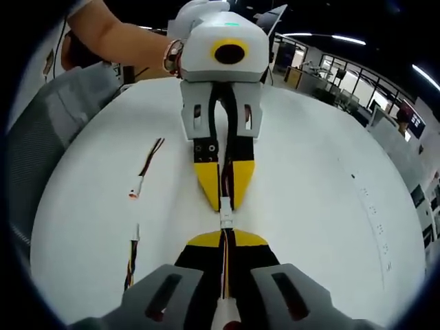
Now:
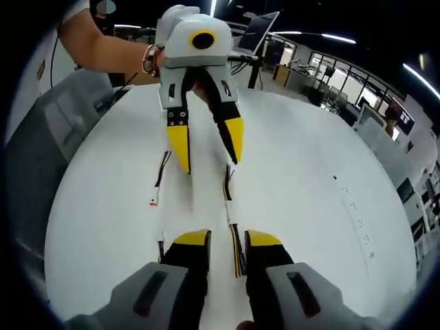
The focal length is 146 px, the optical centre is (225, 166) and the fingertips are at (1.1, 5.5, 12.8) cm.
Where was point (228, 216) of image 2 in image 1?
[221, 217]
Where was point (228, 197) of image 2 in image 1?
[224, 193]
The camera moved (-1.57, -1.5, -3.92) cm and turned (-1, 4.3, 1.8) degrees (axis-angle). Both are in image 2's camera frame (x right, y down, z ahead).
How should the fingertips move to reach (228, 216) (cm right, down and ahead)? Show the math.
Same point in image 1: (221, 217)
Lens distortion: small
Corrected for the turn = (221, 217) rotated by (1, -4.3, -1.8) degrees = (212, 215)
Shift in x = 212 − 228 = -16 px
Pixels from centre = 212 − 225 = -13 px
Depth = (focal length × move right − pixels from centre × move ahead) ÷ shift = (146 × (-1.57) − (-13) × (-3.92)) ÷ (-16) = (-229.22 − 50.96) ÷ (-16) = -280.18 ÷ (-16) = 17.5 cm
Right of the camera ≈ 0.4 cm
Down from the camera ≈ 6.2 cm
From the fingertips = (right, down, depth) − fingertips = (0.4, 6.2, 17.5) − (1.1, 5.5, 12.8) = (-0.7, 0.7, 4.7) cm
If I closed now, would that point be between the fingertips? no
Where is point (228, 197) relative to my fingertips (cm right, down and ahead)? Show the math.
Same point in image 1: (224, 193)
Lens distortion: small
Corrected for the turn = (224, 193) rotated by (1, -4.3, -1.8) degrees = (214, 191)
Shift in x = 214 − 228 = -14 px
Pixels from centre = 214 − 225 = -11 px
Depth = (focal length × move right − pixels from centre × move ahead) ÷ shift = (146 × (-1.57) − (-11) × (-3.92)) ÷ (-14) = (-229.22 − 43.12) ÷ (-14) = -272.34 ÷ (-14) = 19.5 cm
Right of the camera = (x − centre x) × depth ÷ focal length = (228 − 225) × 19.5 ÷ 146 = 0.4 cm
Down from the camera = (y − centre y) × depth ÷ focal length = (197 − 166) × 19.5 ÷ 146 = 4.1 cm
From the fingertips = (right, down, depth) − fingertips = (0.4, 4.1, 19.5) − (1.1, 5.5, 12.8) = (-0.7, -1.4, 6.7) cm
If I closed now, would that point be between the fingertips? no
